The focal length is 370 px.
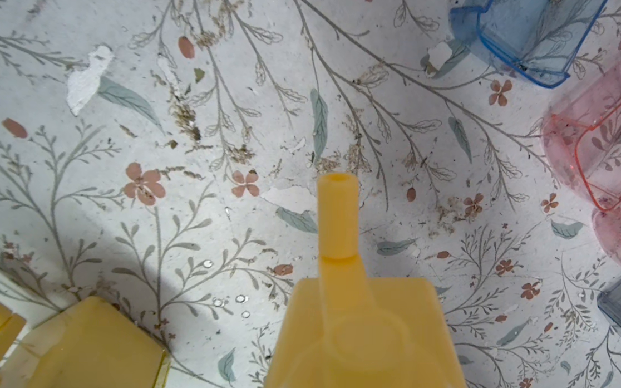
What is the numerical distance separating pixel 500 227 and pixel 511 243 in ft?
0.055

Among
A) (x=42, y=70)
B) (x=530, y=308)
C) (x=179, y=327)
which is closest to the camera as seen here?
(x=42, y=70)

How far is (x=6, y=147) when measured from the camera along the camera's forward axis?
0.181m

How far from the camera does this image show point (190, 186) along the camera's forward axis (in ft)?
0.638

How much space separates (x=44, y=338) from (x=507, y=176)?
0.815 ft

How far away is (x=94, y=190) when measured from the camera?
0.630 ft

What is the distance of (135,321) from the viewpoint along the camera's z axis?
0.741ft

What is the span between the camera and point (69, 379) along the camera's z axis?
17.8cm

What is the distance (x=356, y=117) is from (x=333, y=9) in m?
0.045

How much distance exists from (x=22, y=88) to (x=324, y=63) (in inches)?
4.74

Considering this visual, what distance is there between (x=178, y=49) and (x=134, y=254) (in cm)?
9.9

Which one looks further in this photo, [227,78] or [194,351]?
[194,351]

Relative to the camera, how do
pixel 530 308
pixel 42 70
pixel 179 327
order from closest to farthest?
1. pixel 42 70
2. pixel 179 327
3. pixel 530 308

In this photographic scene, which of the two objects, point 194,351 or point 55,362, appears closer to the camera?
point 55,362

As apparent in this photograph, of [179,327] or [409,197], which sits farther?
[179,327]

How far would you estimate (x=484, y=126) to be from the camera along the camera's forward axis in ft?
0.628

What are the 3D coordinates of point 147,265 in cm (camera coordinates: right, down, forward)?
(-8.2, 3.5, 21.1)

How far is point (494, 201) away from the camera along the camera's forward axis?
212 mm

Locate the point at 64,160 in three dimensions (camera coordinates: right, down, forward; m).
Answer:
(-0.104, -0.013, 0.185)

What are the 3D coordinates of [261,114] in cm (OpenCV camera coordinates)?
(-2.1, -3.4, 18.2)

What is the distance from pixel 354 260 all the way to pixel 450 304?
18.5cm

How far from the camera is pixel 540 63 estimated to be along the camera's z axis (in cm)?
17.9

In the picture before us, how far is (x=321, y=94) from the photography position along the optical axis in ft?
0.590
